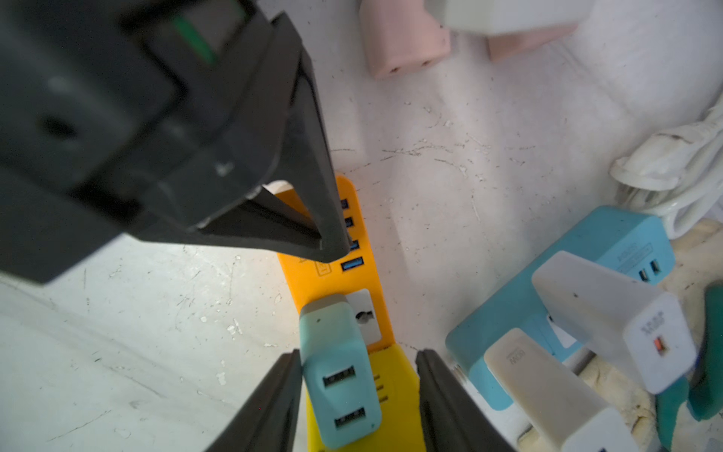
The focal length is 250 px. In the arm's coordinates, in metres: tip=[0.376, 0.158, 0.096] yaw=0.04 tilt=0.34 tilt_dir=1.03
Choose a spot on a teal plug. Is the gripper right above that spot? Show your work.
Teal plug: pixel (337, 372)
Going straight down, the gripper lands at: (356, 357)
Offset right in the picture ≈ -0.008 m
Offset up in the picture ≈ -0.005 m
Picture right, in the arm's axes = (cos(yaw), sin(yaw)) = (cos(0.04), sin(0.04)) = (0.999, 0.040)
Picture up, in the arm's axes = (-sin(yaw), cos(yaw)) = (-0.040, 0.999)
Move = offset right × picture right + offset up × picture up = -0.008 × (0.999, 0.040) + (-0.005) × (-0.040, 0.999) = (-0.008, -0.005) m
Goal = tip + move = (0.376, 0.158) + (-0.008, -0.005) = (0.368, 0.153) m
Distance to move = √((-0.008)² + (-0.005)²) = 0.009 m
Lined up (within 0.02 m)? 0.009 < 0.02, so yes
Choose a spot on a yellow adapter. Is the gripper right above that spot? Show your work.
Yellow adapter: pixel (394, 375)
Going straight down, the gripper lands at: (356, 357)
Offset right in the picture ≈ 0.024 m
Offset up in the picture ≈ -0.030 m
Picture right, in the arm's axes = (cos(yaw), sin(yaw)) = (cos(0.04), sin(0.04)) = (0.999, 0.040)
Picture up, in the arm's axes = (-sin(yaw), cos(yaw)) = (-0.040, 0.999)
Move = offset right × picture right + offset up × picture up = 0.024 × (0.999, 0.040) + (-0.030) × (-0.040, 0.999) = (0.025, -0.029) m
Goal = tip + move = (0.376, 0.158) + (0.025, -0.029) = (0.401, 0.129) m
Distance to move = √(0.025² + (-0.029)²) = 0.038 m
Lined up (within 0.02 m)? 0.038 ≥ 0.02, so no
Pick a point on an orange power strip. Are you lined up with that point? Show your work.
Orange power strip: pixel (300, 281)
Going straight down, the gripper lands at: (356, 357)
Offset right in the picture ≈ -0.023 m
Offset up in the picture ≈ 0.013 m
Picture right, in the arm's axes = (cos(yaw), sin(yaw)) = (cos(0.04), sin(0.04)) = (0.999, 0.040)
Picture up, in the arm's axes = (-sin(yaw), cos(yaw)) = (-0.040, 0.999)
Move = offset right × picture right + offset up × picture up = -0.023 × (0.999, 0.040) + 0.013 × (-0.040, 0.999) = (-0.023, 0.012) m
Goal = tip + move = (0.376, 0.158) + (-0.023, 0.012) = (0.353, 0.170) m
Distance to move = √((-0.023)² + 0.012²) = 0.026 m
Lined up (within 0.02 m)? 0.026 ≥ 0.02, so no
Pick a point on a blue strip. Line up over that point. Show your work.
Blue strip: pixel (607, 251)
Going straight down, the gripper lands at: (356, 357)
Offset right in the picture ≈ 0.173 m
Offset up in the picture ≈ 0.020 m
Picture right, in the arm's axes = (cos(yaw), sin(yaw)) = (cos(0.04), sin(0.04)) = (0.999, 0.040)
Picture up, in the arm's axes = (-sin(yaw), cos(yaw)) = (-0.040, 0.999)
Move = offset right × picture right + offset up × picture up = 0.173 × (0.999, 0.040) + 0.020 × (-0.040, 0.999) = (0.172, 0.027) m
Goal = tip + move = (0.376, 0.158) + (0.172, 0.027) = (0.548, 0.185) m
Distance to move = √(0.172² + 0.027²) = 0.174 m
Lined up before moving (within 0.02 m)? 0.174 ≥ 0.02, so no
